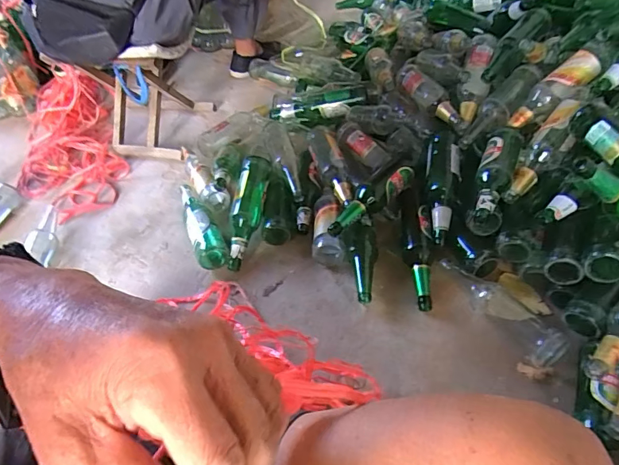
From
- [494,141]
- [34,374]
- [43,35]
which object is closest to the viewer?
[34,374]

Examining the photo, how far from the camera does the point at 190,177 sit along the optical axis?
3.814ft

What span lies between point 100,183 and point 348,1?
1382 millimetres

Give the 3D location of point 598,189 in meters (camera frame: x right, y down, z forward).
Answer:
(0.456, -0.067, 0.703)

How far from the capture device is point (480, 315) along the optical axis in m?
0.839

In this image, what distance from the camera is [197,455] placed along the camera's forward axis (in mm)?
163

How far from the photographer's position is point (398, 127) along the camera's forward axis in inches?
42.46

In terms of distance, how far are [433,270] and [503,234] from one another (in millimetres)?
151

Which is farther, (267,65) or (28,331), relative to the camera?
(267,65)

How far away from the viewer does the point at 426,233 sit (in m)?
0.929

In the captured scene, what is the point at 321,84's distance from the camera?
1373 millimetres

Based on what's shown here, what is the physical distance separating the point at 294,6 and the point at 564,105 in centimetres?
114.7

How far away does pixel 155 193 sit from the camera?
1.212m

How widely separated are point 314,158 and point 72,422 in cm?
96.4

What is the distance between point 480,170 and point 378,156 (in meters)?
0.278

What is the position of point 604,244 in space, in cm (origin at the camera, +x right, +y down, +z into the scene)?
(49.1, 2.1, 73.7)

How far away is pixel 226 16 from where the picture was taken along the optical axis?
142.4 cm

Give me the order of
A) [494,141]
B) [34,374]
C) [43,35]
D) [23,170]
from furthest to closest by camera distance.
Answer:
1. [23,170]
2. [43,35]
3. [494,141]
4. [34,374]

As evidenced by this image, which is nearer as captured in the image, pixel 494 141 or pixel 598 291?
pixel 598 291

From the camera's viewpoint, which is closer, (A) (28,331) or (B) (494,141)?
(A) (28,331)

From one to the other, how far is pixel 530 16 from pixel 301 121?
624mm

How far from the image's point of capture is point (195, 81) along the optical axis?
1542mm

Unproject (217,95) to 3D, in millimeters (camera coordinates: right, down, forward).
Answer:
(-301, -450, 1506)
